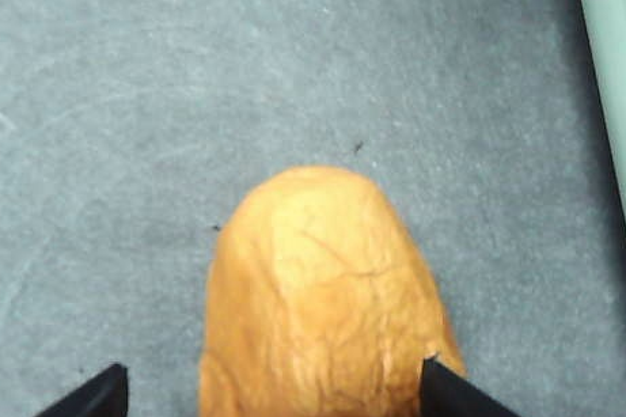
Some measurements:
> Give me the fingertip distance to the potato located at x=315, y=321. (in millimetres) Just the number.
16
